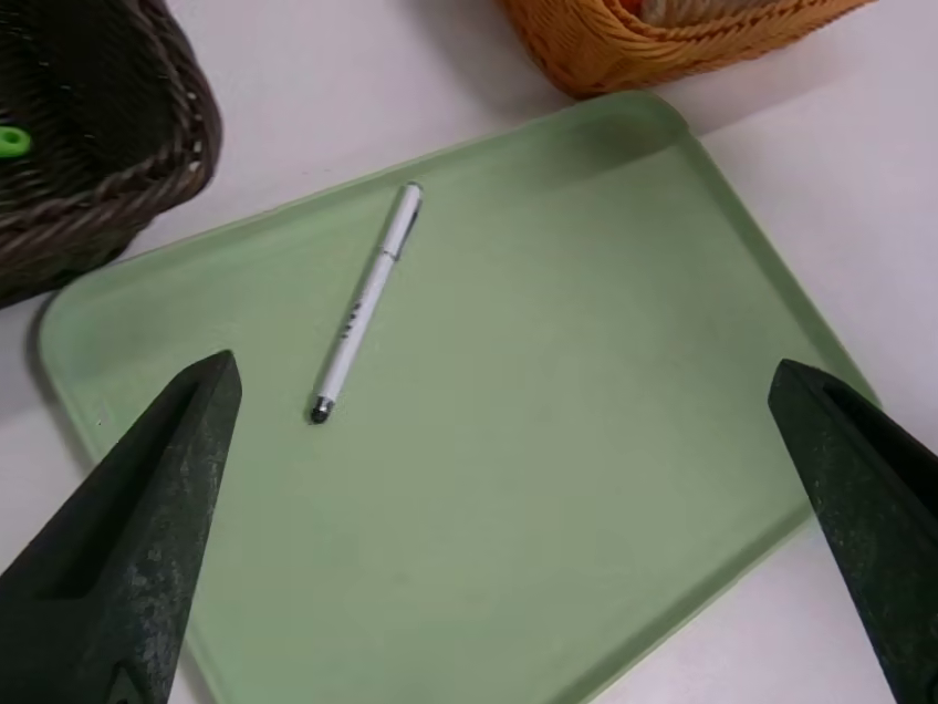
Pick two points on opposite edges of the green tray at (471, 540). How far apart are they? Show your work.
Physical span: about 27.2 cm
Edges: (355, 183), (610, 680)
Span in the image = sqrt((610 - 355)^2 + (680 - 183)^2) = 559 px
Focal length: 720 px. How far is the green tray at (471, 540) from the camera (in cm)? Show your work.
Depth = focal length * physical span / span in the image = 720 * 27.2 / 559 = 35.0 cm
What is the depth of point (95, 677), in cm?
6.8
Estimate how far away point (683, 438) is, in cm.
37.8
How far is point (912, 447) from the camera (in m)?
0.095
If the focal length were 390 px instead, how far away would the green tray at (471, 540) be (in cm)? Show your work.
Depth = focal length * physical span / span in the image = 390 * 27.2 / 559 = 19.0 cm
